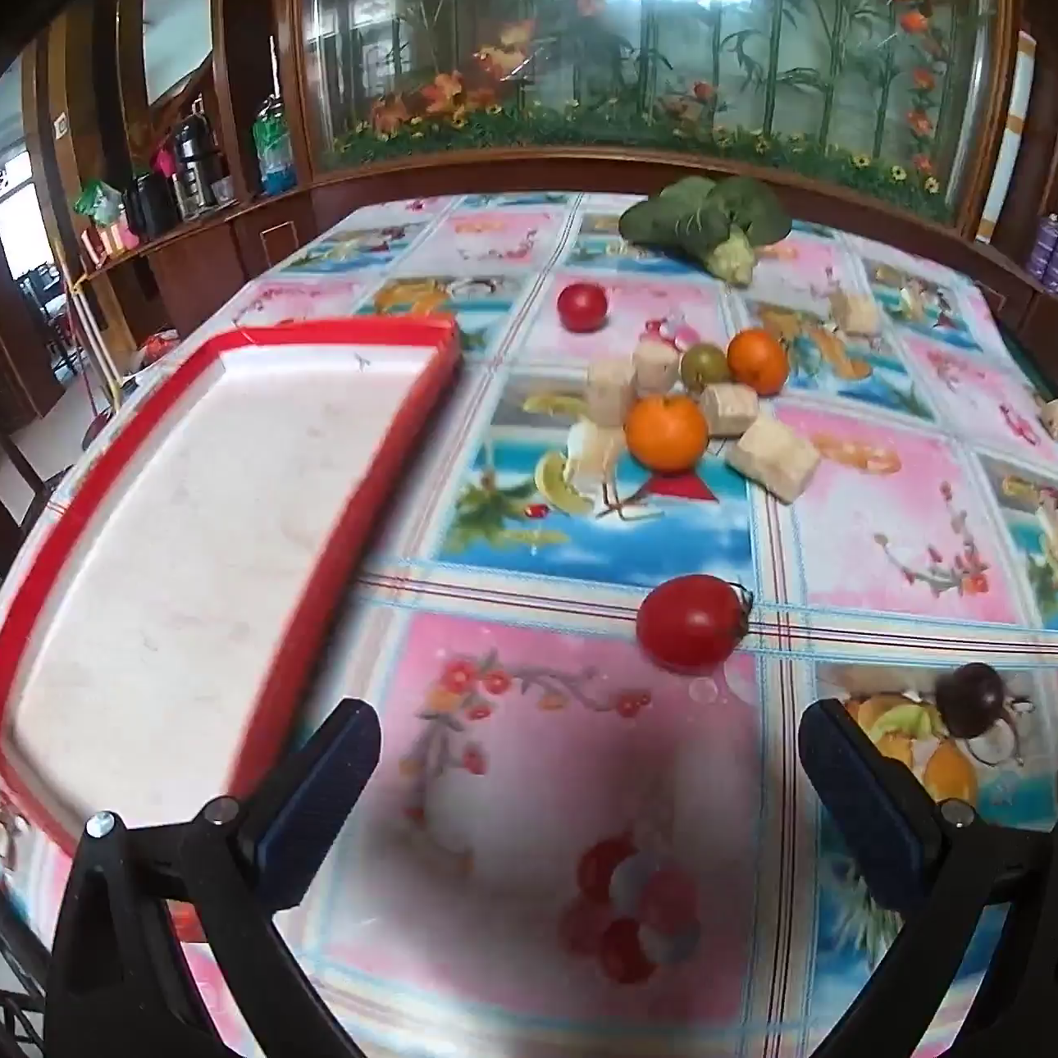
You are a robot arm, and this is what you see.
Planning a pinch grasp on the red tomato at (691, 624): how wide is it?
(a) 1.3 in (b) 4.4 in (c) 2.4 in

(a)

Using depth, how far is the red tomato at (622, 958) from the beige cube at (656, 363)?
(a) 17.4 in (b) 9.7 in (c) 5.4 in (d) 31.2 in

(b)

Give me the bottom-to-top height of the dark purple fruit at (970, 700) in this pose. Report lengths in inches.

0.9 in

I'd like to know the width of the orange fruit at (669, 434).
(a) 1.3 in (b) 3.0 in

(a)

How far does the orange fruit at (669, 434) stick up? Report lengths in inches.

1.1 in

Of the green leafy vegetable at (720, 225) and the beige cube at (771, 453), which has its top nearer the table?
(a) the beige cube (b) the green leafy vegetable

(a)

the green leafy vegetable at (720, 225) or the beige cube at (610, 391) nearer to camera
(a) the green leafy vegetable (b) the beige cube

(b)

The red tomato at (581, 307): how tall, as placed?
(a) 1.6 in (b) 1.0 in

(b)

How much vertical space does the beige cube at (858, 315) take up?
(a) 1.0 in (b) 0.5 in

(a)

